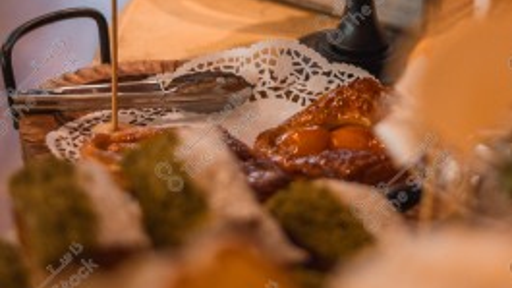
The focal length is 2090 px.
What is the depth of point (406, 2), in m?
1.892
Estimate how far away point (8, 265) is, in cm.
116.9
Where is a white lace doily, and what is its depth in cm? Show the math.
Pixel: (244, 120)
Edges: (47, 140), (360, 70)
Span in pixels = sqrt((360 - 47)^2 + (140 - 70)^2) = 321 px
True span ≈ 25.3 cm
Depth = focal length * true span / span in pixels = 2090 * 25.3 / 321 = 164.7 cm
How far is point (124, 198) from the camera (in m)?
1.205
